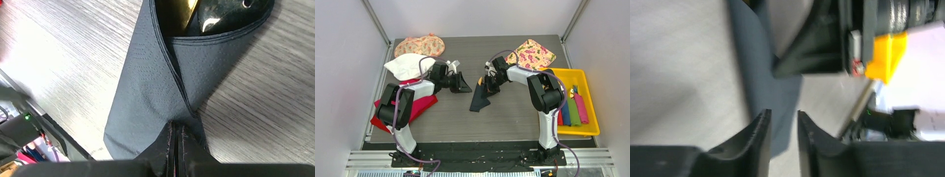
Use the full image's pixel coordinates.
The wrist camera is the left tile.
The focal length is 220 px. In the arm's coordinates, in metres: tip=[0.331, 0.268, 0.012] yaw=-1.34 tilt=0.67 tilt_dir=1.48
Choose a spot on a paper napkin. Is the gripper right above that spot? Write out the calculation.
Paper napkin: at (153, 97)
Going straight down, the gripper lands at: (181, 126)
Error right in the picture ≈ -0.015 m
Error up in the picture ≈ 0.024 m
Picture right, in the arm's axes = (cos(yaw), sin(yaw)) = (cos(-1.34), sin(-1.34)) = (0.229, -0.973)
Picture up, in the arm's axes = (-sin(yaw), cos(yaw)) = (0.973, 0.229)
Move = error right × picture right + error up × picture up = -0.015 × (0.229, -0.973) + 0.024 × (0.973, 0.229) = (0.020, 0.020) m
Goal = tip + move = (0.331, 0.268) + (0.020, 0.020) = (0.351, 0.288) m
Length of the move = √(0.020² + 0.020²) = 0.028 m
Lined up (within 0.02 m)? 0.028 ≥ 0.02, so no
